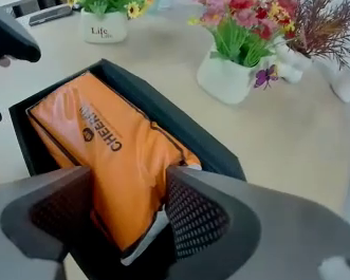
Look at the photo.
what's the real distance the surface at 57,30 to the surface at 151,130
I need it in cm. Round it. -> 46 centimeters
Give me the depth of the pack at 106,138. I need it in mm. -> 116 millimeters
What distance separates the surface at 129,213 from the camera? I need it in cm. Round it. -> 11 centimeters
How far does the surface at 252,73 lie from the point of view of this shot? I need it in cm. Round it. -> 24 centimeters
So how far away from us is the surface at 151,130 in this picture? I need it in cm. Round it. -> 13 centimeters
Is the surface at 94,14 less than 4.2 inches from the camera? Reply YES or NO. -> NO
